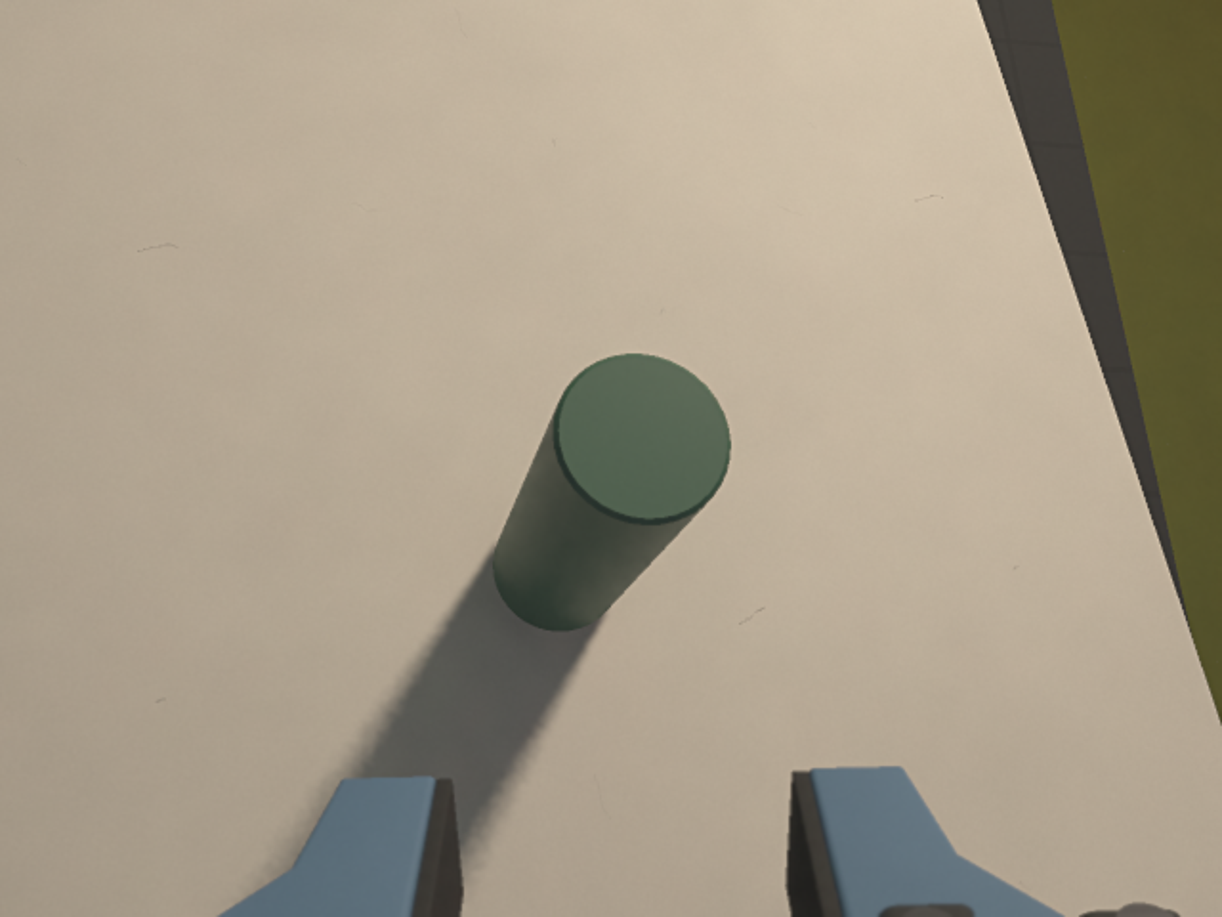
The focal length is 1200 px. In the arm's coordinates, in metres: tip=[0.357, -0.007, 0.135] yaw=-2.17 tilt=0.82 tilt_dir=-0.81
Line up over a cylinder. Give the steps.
Cylinder: at (610, 488)
Going straight down, the gripper lands at: (465, 865)
Gap right in the picture ~ 0.014 m
Gap up in the picture ~ 0.054 m
Picture right, in the arm's axes = (cos(yaw), sin(yaw)) = (cos(-2.17), sin(-2.17)) = (-0.564, -0.826)
Picture up, in the arm's axes = (-sin(yaw), cos(yaw)) = (0.826, -0.564)
Move = gap right * picture right + gap up * picture up = 0.014 * (-0.564, -0.826) + 0.054 * (0.826, -0.564) = (0.037, -0.042) m
New position = tip + move = (0.357, -0.007) + (0.037, -0.042) = (0.394, -0.049) m
Length of the move = sqrt(0.037**2 + (-0.042)**2) = 0.056 m
Lined up before the move (within 0.02 m)? 0.056 >= 0.02, so no
